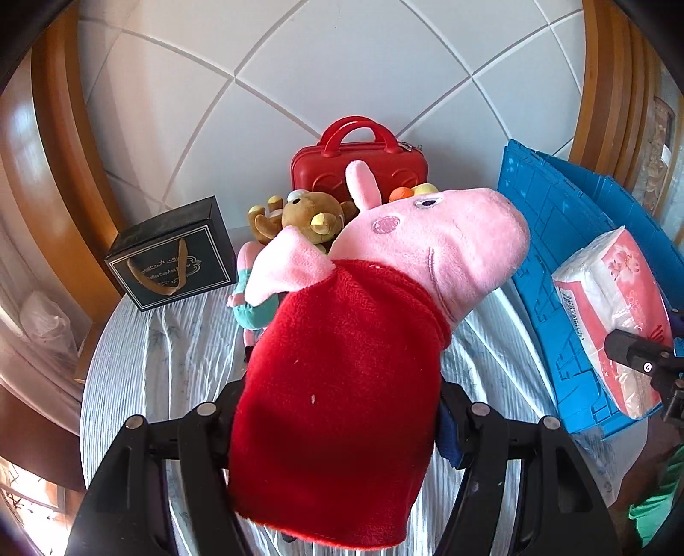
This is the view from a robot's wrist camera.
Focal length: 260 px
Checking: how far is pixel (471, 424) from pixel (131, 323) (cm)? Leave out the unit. 71.1
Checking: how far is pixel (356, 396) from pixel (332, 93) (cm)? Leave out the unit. 65.1
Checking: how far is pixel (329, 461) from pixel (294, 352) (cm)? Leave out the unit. 3.6
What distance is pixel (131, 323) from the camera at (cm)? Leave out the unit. 50.1
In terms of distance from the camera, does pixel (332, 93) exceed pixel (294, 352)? yes
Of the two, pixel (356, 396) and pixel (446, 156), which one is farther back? pixel (446, 156)
